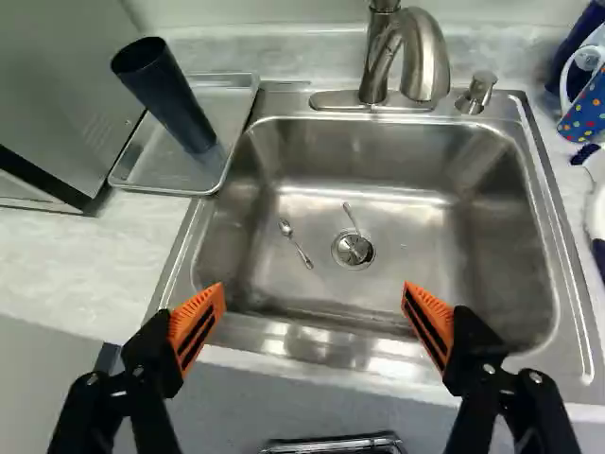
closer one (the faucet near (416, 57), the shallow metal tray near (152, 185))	the faucet
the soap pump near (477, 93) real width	4.5 cm
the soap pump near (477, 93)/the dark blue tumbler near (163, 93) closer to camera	the dark blue tumbler
